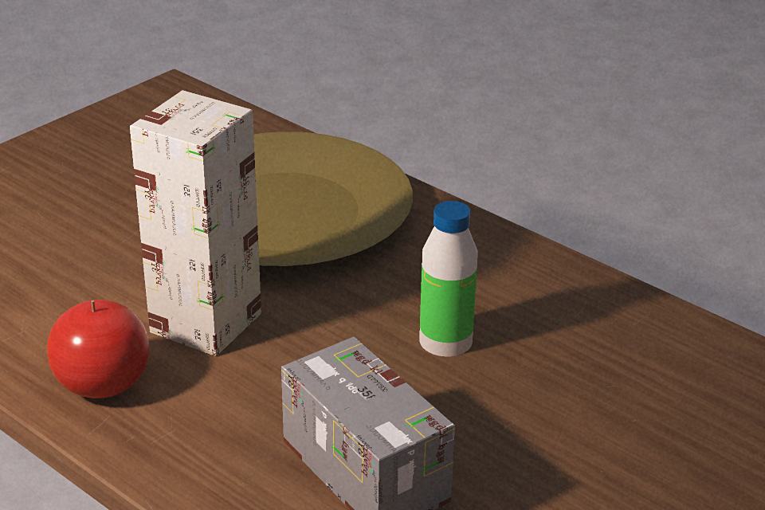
Estimate the depth separation of the bottle near (x=449, y=282) relative to the box near (x=366, y=430). I need it in cm.
15.6 cm
Estimate the depth separation of the spot at (x=335, y=149) relative to the spot at (x=162, y=355). I need it in cm.
26.8 cm
Estimate the depth separation of the spot at (x=52, y=62) relative to the spot at (x=190, y=250). I need it in cm.
240.7 cm
Estimate the depth separation of the spot at (x=268, y=252) relative to the spot at (x=385, y=434). I need it in cm.
32.4 cm
How much is the distance from the bottle near (x=449, y=282) to the spot at (x=52, y=62)? I need it in cm.
260.7 cm
Would you say the spot at (x=95, y=301) lies more than 300 cm from where the camera is?
no
How much distance lies between the spot at (x=335, y=149) and the box near (x=366, y=430), point to point? I need it in cm.
52.4 cm
Find the real distance, not the image one, between the spot at (x=162, y=355) and the spot at (x=268, y=252). I need it in cm.
17.3 cm
